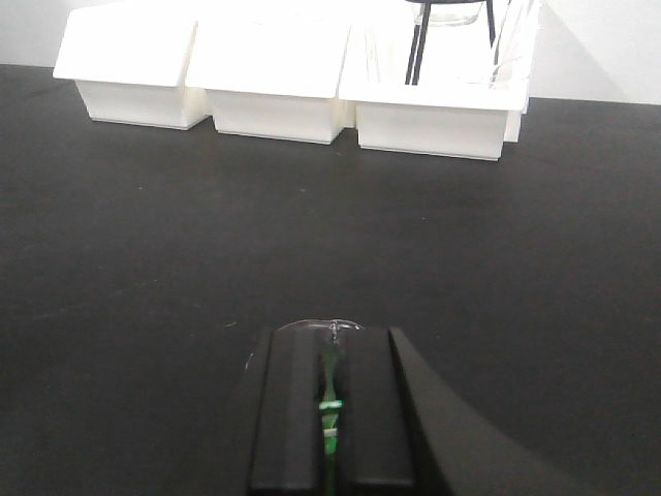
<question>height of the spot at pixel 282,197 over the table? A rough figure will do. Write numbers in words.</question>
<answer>Zero centimetres.</answer>
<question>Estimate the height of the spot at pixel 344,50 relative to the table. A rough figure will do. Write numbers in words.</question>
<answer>Nine centimetres.</answer>
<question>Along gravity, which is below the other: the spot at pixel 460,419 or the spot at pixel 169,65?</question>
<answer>The spot at pixel 169,65.</answer>
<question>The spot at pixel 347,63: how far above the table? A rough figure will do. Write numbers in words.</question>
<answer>Eight centimetres.</answer>
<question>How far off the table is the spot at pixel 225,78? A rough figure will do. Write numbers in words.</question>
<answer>Six centimetres.</answer>
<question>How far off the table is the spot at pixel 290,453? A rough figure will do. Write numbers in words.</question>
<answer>Twelve centimetres.</answer>
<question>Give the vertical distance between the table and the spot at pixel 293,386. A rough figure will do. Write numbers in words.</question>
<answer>Eleven centimetres.</answer>
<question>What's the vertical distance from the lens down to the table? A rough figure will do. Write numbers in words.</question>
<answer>Nineteen centimetres.</answer>
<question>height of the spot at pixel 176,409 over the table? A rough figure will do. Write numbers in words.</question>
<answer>Zero centimetres.</answer>
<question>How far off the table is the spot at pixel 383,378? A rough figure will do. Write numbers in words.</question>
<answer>Eleven centimetres.</answer>
